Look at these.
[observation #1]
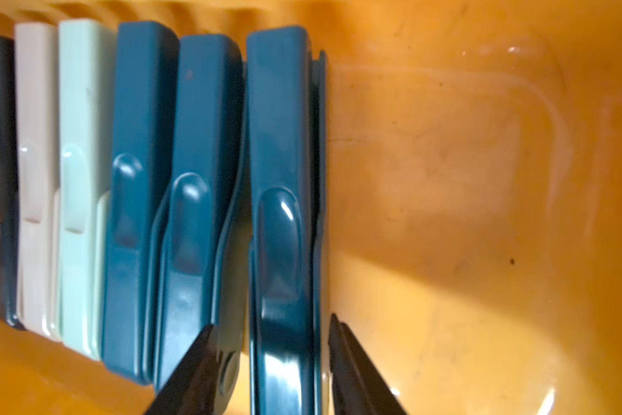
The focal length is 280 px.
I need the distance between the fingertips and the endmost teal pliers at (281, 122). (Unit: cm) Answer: 6.7 cm
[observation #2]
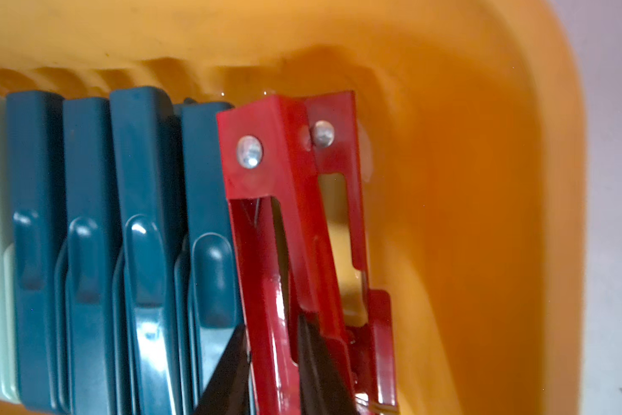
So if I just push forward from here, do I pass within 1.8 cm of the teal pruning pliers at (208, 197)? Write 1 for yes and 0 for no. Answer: 0
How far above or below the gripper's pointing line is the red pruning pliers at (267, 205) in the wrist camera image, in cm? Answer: Up by 3.5 cm
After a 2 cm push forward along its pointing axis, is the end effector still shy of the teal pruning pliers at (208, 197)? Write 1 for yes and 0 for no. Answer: 1
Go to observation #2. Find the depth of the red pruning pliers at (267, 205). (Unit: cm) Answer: 10.1 cm
